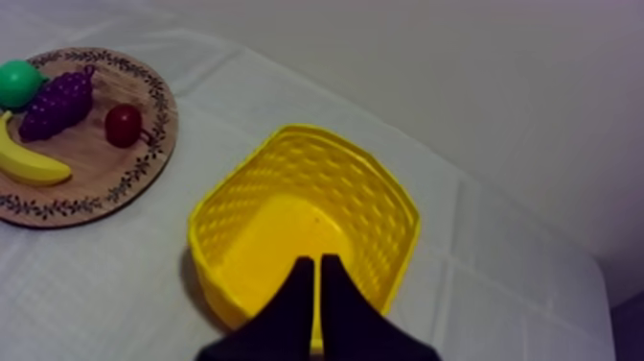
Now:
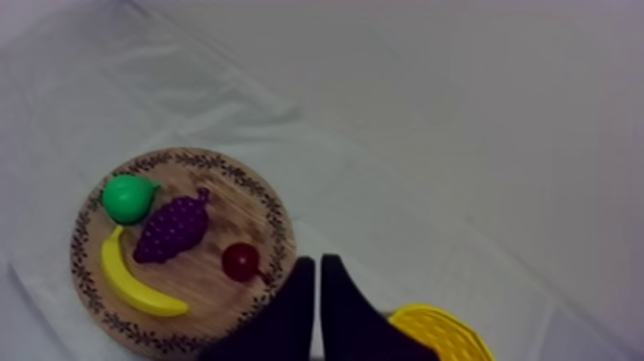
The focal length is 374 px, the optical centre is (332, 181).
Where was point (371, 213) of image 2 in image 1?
[252, 91]
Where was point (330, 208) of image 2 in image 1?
[211, 87]
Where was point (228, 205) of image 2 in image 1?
[113, 88]
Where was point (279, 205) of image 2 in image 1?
[161, 82]
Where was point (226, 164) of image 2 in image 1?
[112, 56]
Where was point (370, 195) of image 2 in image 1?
[250, 78]
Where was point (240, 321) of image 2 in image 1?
[123, 180]
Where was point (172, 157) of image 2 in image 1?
[62, 56]
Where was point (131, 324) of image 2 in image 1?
[12, 196]
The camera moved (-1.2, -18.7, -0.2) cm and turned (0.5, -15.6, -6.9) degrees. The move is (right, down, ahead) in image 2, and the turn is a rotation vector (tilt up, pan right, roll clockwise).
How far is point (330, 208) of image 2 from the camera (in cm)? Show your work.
In image 1: (211, 87)
Lens distortion: too large to triangulate
Depth ~ 55.2 cm
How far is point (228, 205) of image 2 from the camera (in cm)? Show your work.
In image 1: (113, 88)
Lens distortion: too large to triangulate
Depth ~ 50.8 cm
